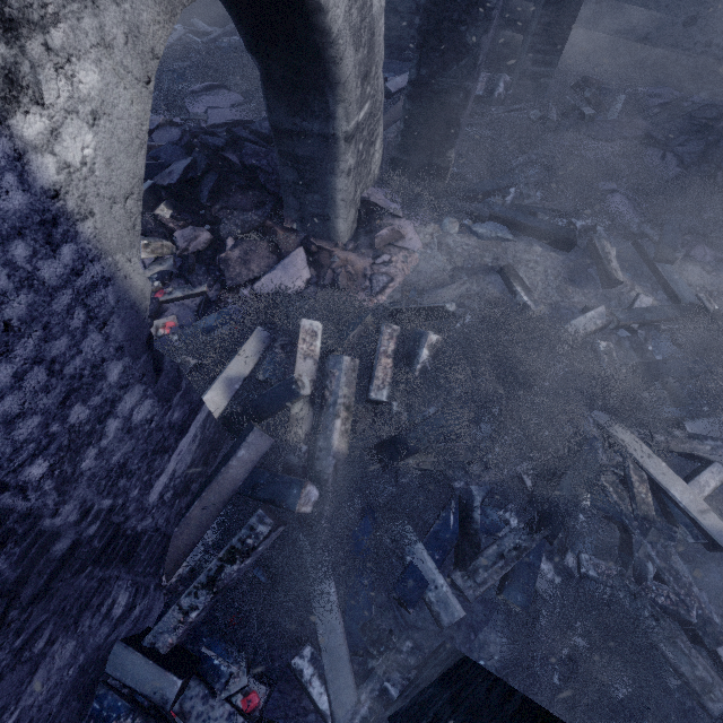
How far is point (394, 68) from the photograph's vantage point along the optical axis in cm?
805

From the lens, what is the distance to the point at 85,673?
2.20 meters

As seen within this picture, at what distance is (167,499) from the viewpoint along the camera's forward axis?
2.49 m

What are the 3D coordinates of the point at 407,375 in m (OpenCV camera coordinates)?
(0.46, 0.14, 3.61)

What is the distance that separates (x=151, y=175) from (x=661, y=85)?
10.5 m

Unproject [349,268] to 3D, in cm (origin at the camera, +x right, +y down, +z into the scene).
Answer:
(-15, -116, 452)

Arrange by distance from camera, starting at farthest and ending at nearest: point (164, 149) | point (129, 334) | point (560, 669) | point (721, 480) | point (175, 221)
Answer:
point (164, 149)
point (175, 221)
point (721, 480)
point (560, 669)
point (129, 334)

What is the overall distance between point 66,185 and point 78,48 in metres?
0.43

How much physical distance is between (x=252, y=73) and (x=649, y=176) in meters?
7.21

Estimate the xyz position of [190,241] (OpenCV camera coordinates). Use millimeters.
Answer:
(-2193, -1542, 4633)

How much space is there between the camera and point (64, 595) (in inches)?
73.0

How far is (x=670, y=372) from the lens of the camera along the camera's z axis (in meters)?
3.96

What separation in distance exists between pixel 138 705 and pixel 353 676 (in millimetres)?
1413

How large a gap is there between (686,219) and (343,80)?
549 cm

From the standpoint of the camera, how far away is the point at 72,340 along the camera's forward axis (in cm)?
143

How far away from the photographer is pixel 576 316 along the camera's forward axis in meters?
4.51

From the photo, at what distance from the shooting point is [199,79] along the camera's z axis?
6.64 metres

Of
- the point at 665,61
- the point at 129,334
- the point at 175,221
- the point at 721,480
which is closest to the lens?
the point at 129,334

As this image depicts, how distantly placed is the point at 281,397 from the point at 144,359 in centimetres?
136

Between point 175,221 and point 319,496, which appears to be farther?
point 175,221

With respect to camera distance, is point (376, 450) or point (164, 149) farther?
point (164, 149)

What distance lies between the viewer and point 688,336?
4238 millimetres
